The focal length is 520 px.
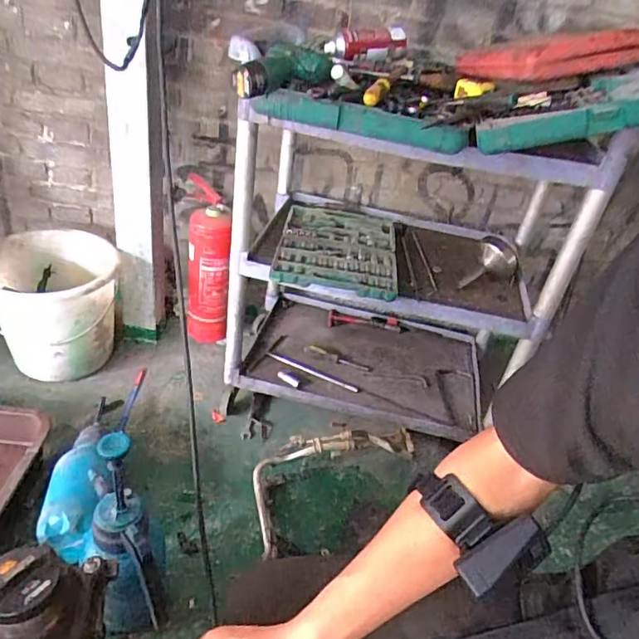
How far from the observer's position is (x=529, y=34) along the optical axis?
1458 millimetres

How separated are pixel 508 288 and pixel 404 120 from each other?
1.781ft

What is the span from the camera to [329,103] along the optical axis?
901mm

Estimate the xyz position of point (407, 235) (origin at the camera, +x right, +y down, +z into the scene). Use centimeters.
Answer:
(25.0, -23.8, 147.5)

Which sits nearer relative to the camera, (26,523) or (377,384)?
(26,523)

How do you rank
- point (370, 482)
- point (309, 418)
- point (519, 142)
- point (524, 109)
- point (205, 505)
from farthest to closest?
1. point (309, 418)
2. point (370, 482)
3. point (205, 505)
4. point (524, 109)
5. point (519, 142)

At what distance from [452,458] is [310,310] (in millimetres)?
1312

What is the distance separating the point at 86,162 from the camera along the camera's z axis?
1.541 metres

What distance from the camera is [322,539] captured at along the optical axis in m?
1.121

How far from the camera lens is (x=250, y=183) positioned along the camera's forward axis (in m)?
1.213

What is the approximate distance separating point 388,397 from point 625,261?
1143 mm

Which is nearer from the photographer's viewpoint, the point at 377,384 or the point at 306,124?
the point at 306,124

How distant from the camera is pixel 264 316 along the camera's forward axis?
177.2cm

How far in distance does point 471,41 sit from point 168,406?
4.254ft

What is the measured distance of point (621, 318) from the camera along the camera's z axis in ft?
1.017

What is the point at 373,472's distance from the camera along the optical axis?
52.00 inches

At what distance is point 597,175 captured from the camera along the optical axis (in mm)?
948

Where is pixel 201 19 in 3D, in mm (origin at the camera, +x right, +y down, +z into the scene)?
(-331, -841, 1463)

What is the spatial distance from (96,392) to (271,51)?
0.978 metres

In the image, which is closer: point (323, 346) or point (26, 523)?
point (26, 523)

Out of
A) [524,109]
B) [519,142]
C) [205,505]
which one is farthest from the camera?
[205,505]

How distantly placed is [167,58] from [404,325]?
1.031 m

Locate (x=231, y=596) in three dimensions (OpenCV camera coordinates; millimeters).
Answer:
(-168, 532, 1004)
